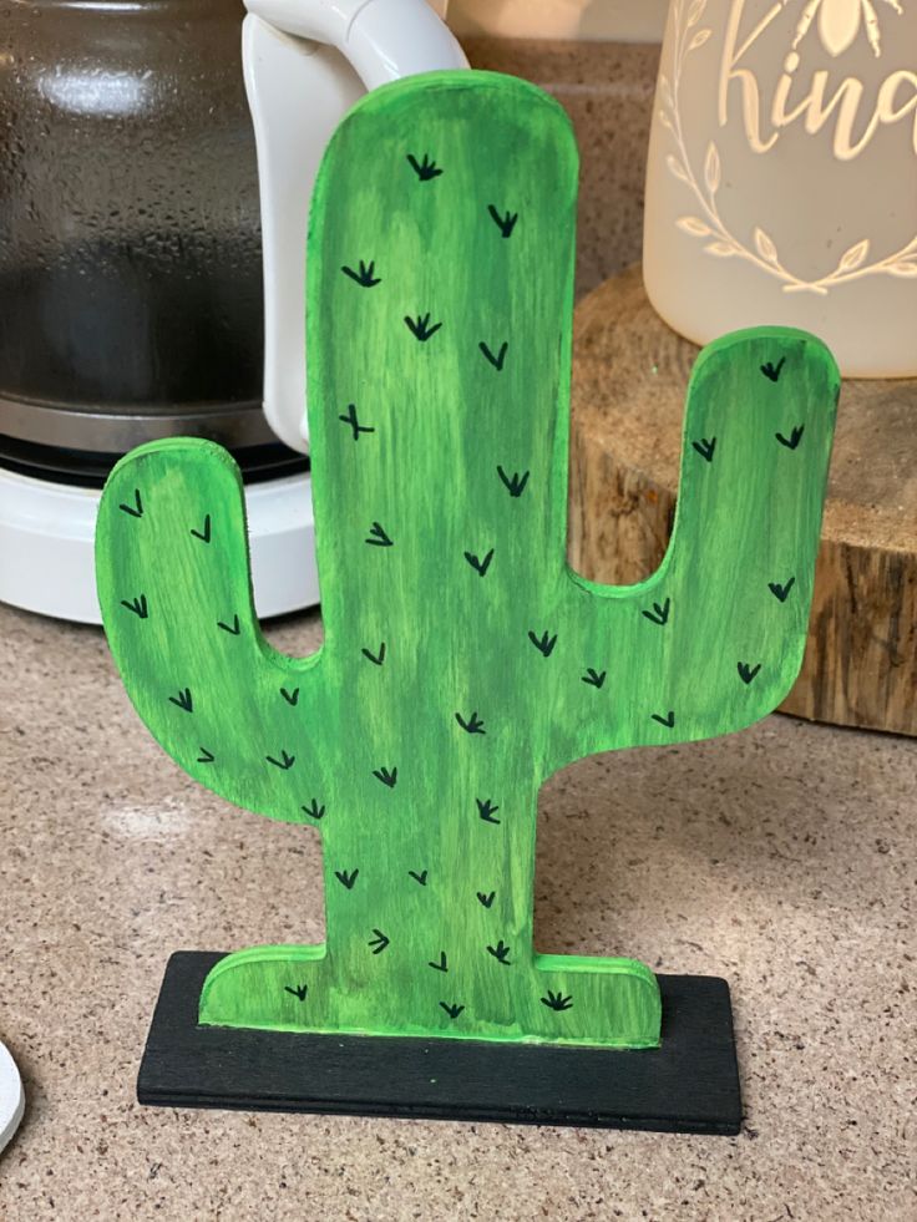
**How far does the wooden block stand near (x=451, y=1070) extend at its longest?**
16 centimetres

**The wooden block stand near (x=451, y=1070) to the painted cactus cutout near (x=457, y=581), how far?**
14 centimetres

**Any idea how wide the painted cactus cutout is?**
17 centimetres

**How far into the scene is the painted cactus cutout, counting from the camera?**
56 centimetres

